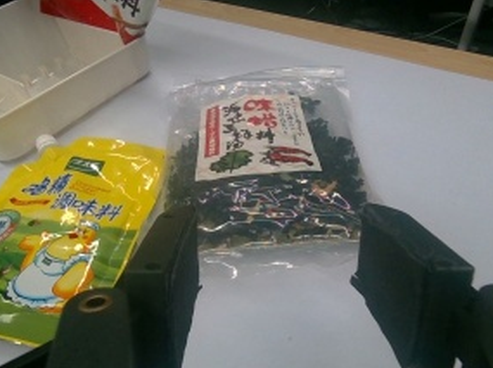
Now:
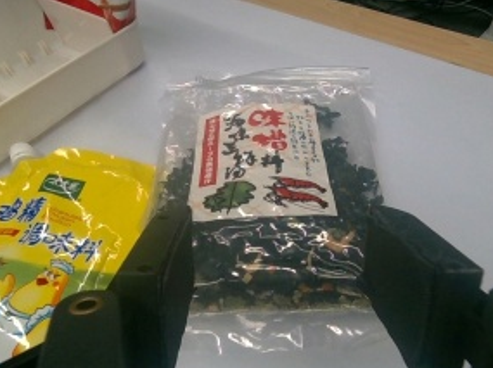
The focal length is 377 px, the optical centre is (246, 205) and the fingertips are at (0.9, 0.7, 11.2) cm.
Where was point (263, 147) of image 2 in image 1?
[257, 126]
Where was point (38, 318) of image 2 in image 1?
[73, 263]
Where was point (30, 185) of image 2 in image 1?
[56, 166]
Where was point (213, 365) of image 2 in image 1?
[223, 288]
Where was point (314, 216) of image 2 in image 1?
[302, 171]
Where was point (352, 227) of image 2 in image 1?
[334, 178]
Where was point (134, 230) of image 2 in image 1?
[150, 196]
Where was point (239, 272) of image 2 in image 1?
[243, 215]
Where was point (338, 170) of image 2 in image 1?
[320, 141]
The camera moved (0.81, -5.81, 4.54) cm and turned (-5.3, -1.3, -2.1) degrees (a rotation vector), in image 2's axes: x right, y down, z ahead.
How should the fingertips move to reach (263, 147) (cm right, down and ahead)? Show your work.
Match in image 1: (257, 126)
Lens distortion: small
Corrected for the turn = (257, 126) rotated by (5.3, 1.3, 2.1) degrees = (270, 89)
Shift in y = 89 - 147 = -58 px
Pixels from centre = 89 - 205 = -116 px
Depth = (focal length * move down - pixels from centre * move ahead) / shift = (377 * (-5.81) - (-116) * 4.54) / (-58) = (-2190.37 - (-526.64)) / (-58) = -1663.73 / (-58) = 28.7 cm
Right of the camera = (x - centre x) * depth / focal length = (263 - 246) * 28.7 / 377 = 1.3 cm
Down from the camera = (y - centre y) * depth / focal length = (147 - 205) * 28.7 / 377 = -4.4 cm
Offset = (right, down, depth) - fingertips = (1.3, -4.4, 28.7) - (0.9, 0.7, 11.2) = (0.4, -5.1, 17.5) cm
Between the fingers? no
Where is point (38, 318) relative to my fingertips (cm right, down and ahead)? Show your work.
Match in image 1: (73, 263)
Lens distortion: small
Corrected for the turn = (73, 263) rotated by (5.3, 1.3, 2.1) degrees = (83, 221)
Shift in y = 221 - 318 = -97 px
Pixels from centre = 221 - 205 = 16 px
Depth = (focal length * move down - pixels from centre * move ahead) / shift = (377 * (-5.81) - 16 * 4.54) / (-97) = (-2190.37 - 72.64) / (-97) = -2263.01 / (-97) = 23.3 cm
Right of the camera ~ -13.0 cm
Down from the camera ~ 7.1 cm
Offset = (right, down, depth) - fingertips = (-13.0, 7.1, 23.3) - (0.9, 0.7, 11.2) = (-13.9, 6.4, 12.1) cm
Between the fingers? no
